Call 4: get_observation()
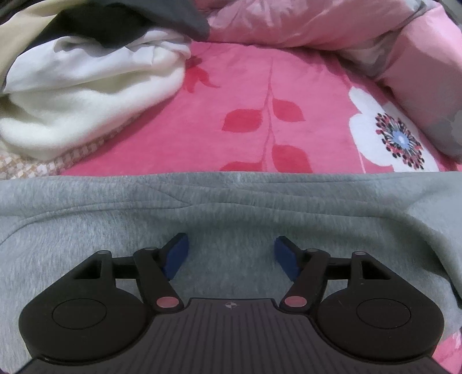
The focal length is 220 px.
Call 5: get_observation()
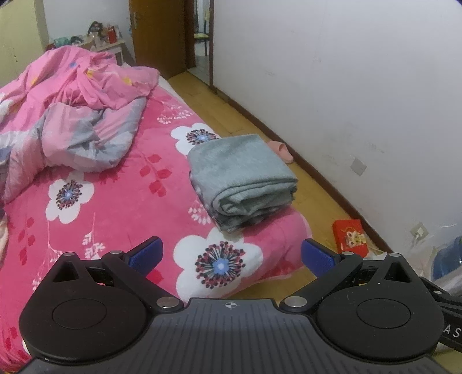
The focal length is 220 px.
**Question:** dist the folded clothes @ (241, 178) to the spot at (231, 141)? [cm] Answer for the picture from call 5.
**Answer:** 14.8 centimeters

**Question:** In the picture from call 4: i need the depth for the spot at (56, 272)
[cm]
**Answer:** 12.7 centimeters

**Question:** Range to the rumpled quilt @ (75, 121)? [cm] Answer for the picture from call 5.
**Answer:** 60.2 centimeters

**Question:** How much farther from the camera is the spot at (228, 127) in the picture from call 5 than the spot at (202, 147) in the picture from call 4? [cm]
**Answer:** 155.2 centimeters

